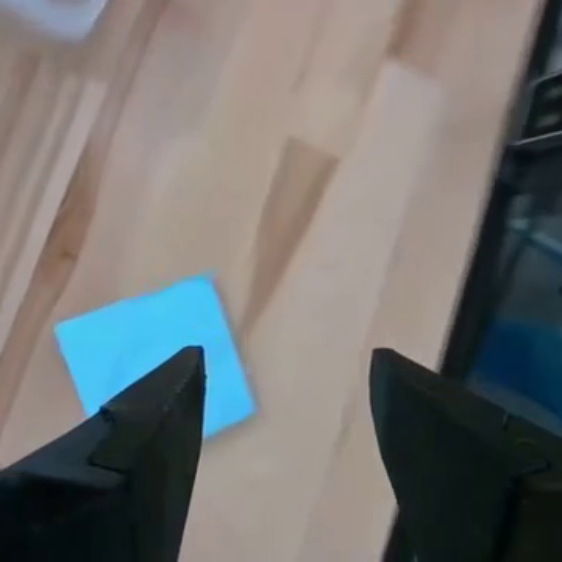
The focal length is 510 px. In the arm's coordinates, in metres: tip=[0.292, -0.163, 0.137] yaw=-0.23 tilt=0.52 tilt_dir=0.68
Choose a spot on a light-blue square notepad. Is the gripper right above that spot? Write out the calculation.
Light-blue square notepad: pixel (116, 342)
Going straight down, the gripper lands at: (172, 340)
Gap right in the picture ≈ -0.028 m
Gap up in the picture ≈ 0.000 m
Picture right, in the arm's axes = (cos(yaw), sin(yaw)) = (cos(-0.23), sin(-0.23)) = (0.974, -0.228)
Picture up, in the arm's axes = (-sin(yaw), cos(yaw)) = (0.228, 0.974)
Move = gap right · picture right + gap up · picture up = -0.028 · (0.974, -0.228) + 0.000 · (0.228, 0.974) = (-0.027, 0.006) m
Goal = tip + move = (0.292, -0.163) + (-0.027, 0.006) = (0.265, -0.157) m
Distance to move = √((-0.027)² + 0.006²) = 0.028 m
Lined up (within 0.02 m)? 0.028 ≥ 0.02, so no
